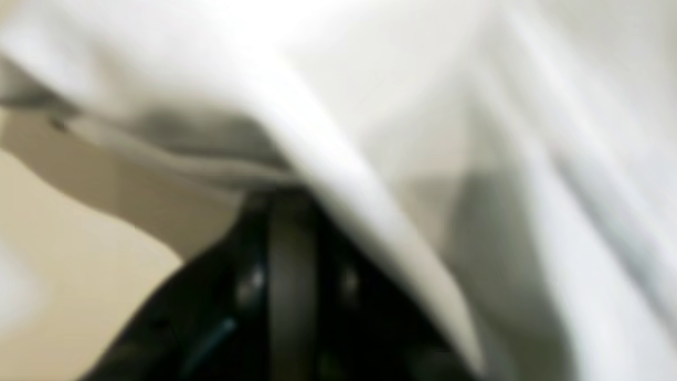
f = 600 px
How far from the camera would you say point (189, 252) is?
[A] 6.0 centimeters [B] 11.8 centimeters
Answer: B
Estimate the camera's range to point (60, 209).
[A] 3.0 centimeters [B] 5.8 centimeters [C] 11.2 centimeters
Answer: C
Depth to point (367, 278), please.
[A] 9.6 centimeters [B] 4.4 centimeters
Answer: A
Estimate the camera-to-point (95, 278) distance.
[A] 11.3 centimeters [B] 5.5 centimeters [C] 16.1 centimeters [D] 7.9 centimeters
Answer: A
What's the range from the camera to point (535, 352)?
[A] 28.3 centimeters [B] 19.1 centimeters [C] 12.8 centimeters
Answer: C
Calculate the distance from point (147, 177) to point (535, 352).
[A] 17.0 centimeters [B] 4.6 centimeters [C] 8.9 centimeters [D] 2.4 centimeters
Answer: C
